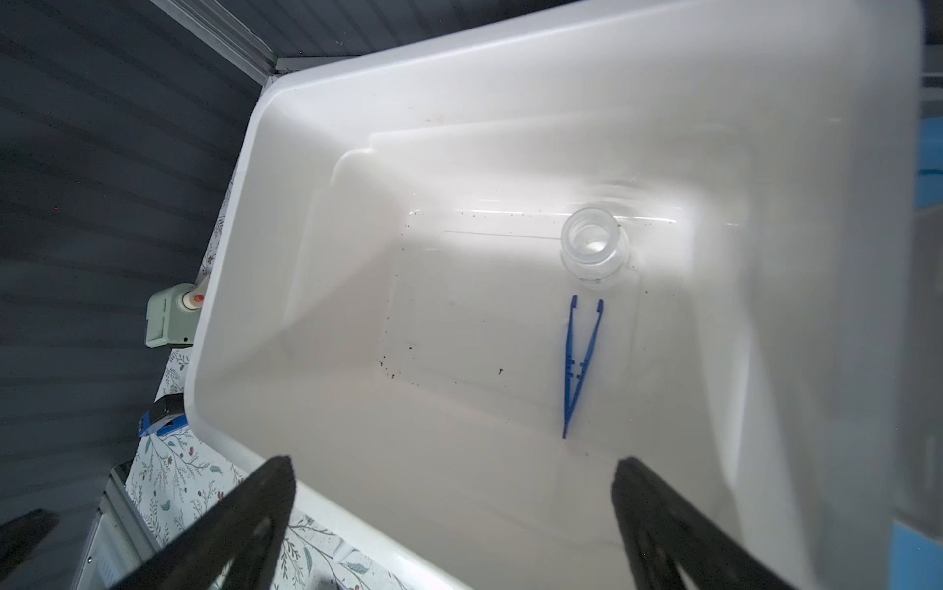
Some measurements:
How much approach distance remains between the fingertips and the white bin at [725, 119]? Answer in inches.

4.5

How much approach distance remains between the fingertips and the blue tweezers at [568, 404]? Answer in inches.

5.4

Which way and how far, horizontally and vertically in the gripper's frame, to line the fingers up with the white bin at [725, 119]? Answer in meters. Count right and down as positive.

(0.135, -0.083)

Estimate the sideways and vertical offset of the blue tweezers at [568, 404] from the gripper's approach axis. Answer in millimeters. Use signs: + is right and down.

(95, 113)

